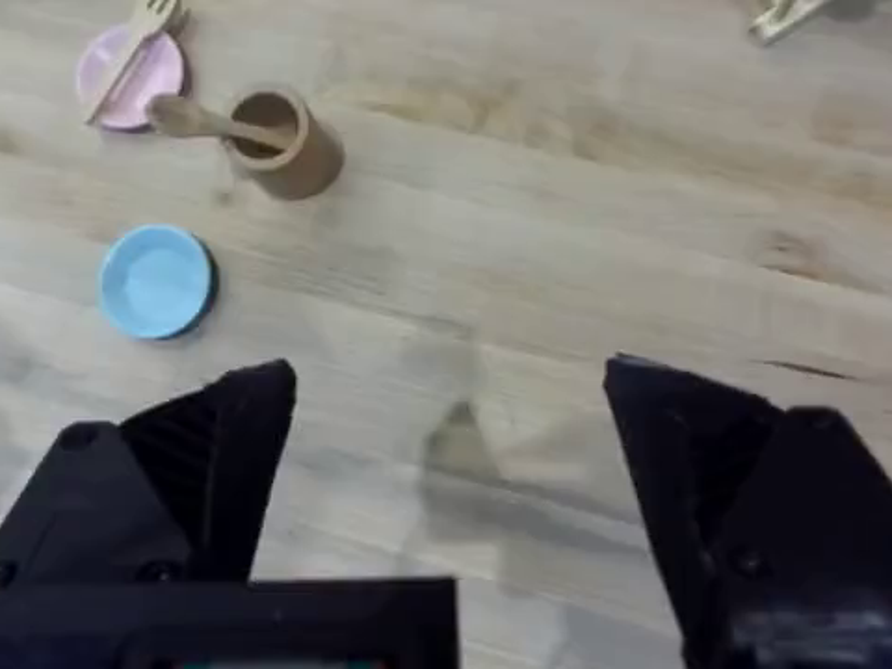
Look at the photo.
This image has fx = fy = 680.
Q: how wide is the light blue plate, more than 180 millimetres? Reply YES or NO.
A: NO
